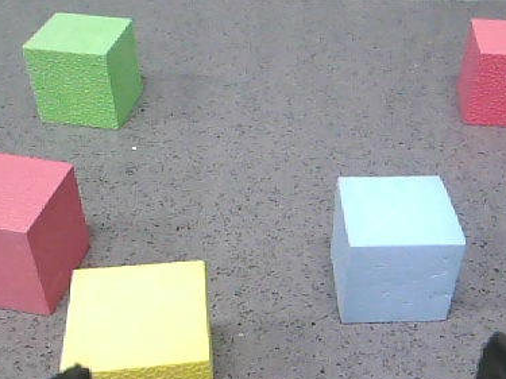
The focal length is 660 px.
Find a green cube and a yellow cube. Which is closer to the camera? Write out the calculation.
Green cube: at (81, 57), depth ≈ 46.6 cm
Yellow cube: at (138, 317), depth ≈ 28.9 cm
Depths: 28.9 < 46.6
Closer: yellow cube
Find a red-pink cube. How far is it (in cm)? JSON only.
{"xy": [0, 225], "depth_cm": 32.8}
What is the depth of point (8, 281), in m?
0.352
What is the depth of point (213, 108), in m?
0.535
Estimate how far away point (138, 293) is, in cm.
29.9
